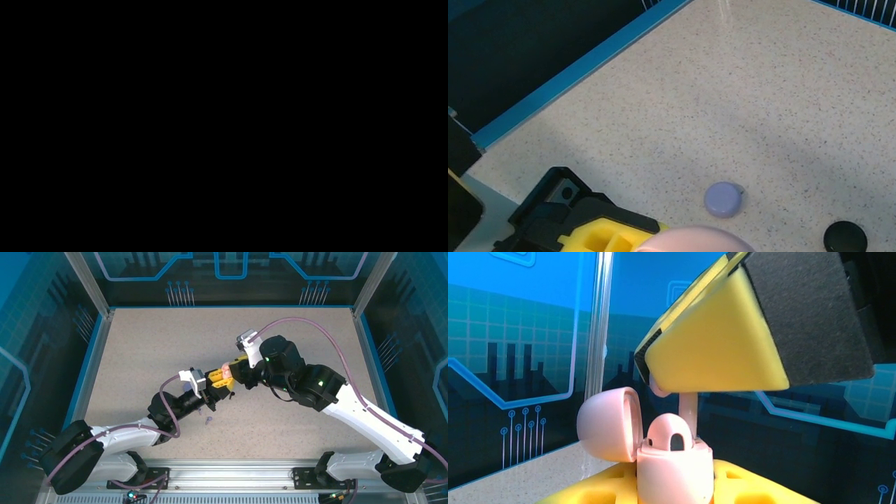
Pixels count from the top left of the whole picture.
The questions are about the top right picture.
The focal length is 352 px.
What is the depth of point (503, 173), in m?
0.566
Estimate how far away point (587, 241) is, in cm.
13.5
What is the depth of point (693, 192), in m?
0.491
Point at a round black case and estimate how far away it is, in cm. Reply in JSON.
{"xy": [845, 241], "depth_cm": 40.4}
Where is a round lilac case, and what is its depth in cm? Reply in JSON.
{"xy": [724, 200], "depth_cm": 45.7}
